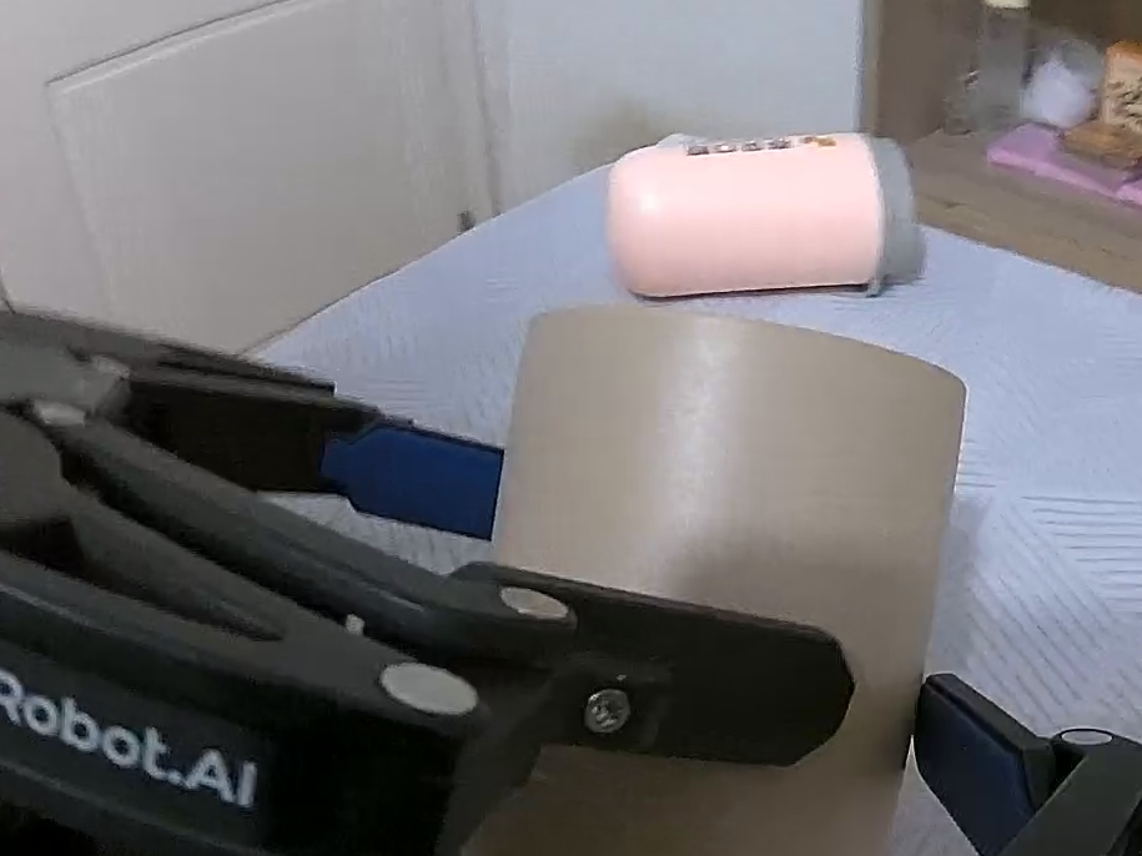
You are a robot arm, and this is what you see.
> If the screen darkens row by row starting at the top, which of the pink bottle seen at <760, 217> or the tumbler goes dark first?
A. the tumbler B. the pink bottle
B. the pink bottle
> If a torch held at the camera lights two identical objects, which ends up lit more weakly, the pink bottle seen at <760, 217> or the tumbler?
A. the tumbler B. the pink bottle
B. the pink bottle
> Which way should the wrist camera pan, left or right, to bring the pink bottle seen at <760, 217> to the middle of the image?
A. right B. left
A. right
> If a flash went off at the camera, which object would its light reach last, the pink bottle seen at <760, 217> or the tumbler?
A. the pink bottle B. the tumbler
A. the pink bottle
